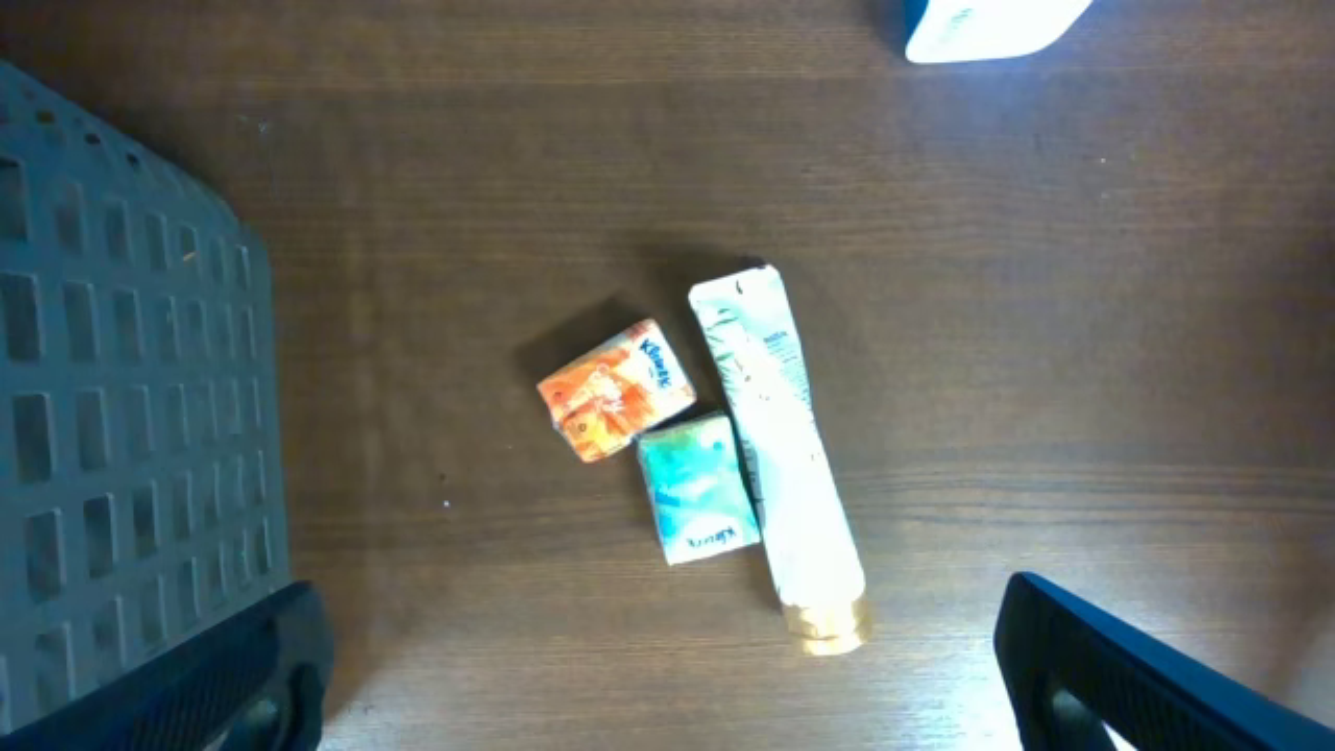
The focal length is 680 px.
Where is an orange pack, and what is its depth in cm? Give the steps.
Pixel: (618, 389)
Edge pixels: (556, 429), (674, 358)
Size in the image = √((674 - 556)² + (429 - 358)²) = 138 px
Real size ≈ 7.6 cm
Distance = focal length × real size / size in the image = 680 × 7.6 / 138 = 37.4 cm
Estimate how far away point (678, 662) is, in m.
0.402
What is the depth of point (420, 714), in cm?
39.7
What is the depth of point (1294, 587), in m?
0.414
